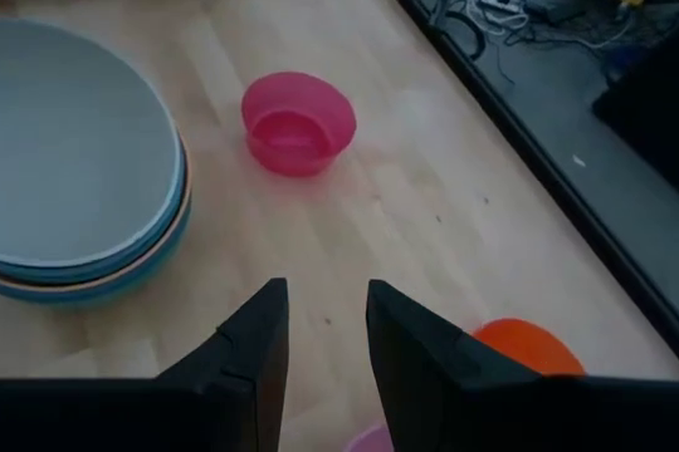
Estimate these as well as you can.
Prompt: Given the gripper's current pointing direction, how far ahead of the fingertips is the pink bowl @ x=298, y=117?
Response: 38.9 cm.

